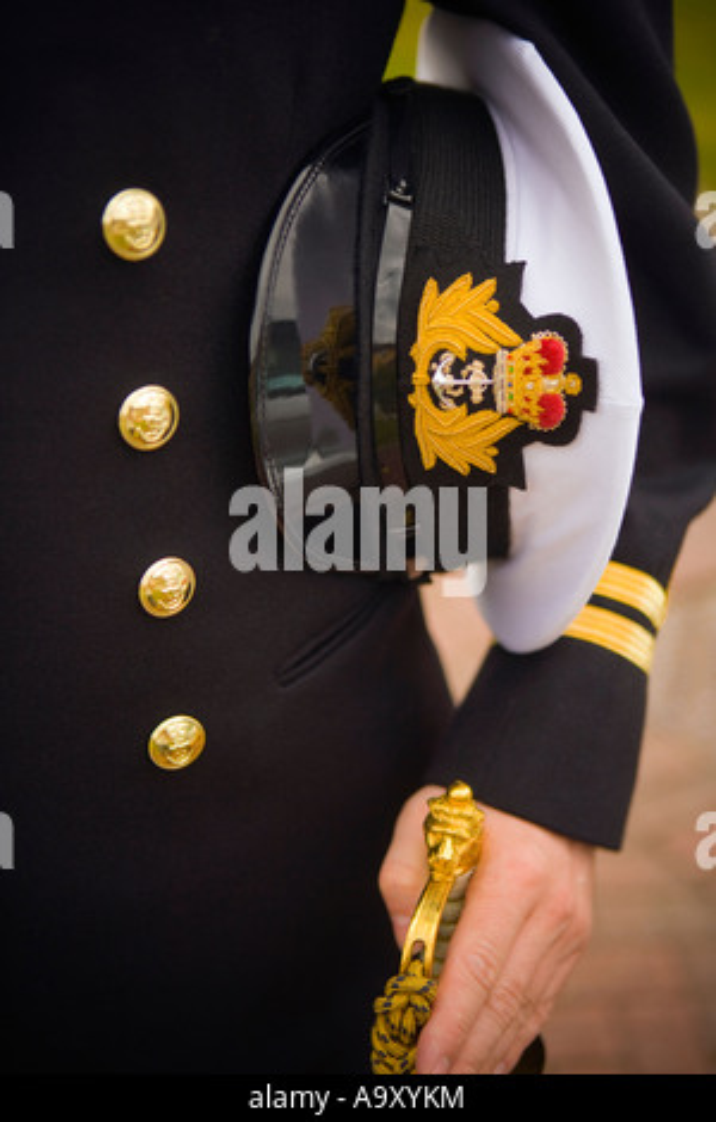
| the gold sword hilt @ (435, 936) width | 2.3in |
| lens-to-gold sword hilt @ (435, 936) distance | 19.5in |
